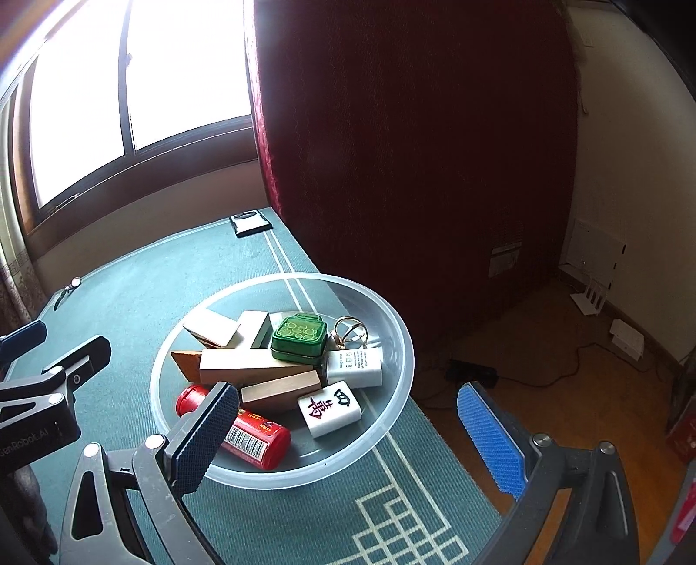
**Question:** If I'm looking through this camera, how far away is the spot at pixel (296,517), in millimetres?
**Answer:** 131 millimetres

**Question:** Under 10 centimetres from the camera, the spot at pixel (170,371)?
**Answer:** no

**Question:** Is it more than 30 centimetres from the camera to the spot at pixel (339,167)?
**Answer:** yes

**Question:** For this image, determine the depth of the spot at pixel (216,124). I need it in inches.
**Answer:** 26.9 inches

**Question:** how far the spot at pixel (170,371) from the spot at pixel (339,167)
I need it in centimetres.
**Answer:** 56.1 centimetres

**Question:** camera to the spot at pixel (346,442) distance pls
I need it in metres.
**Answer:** 0.177 metres

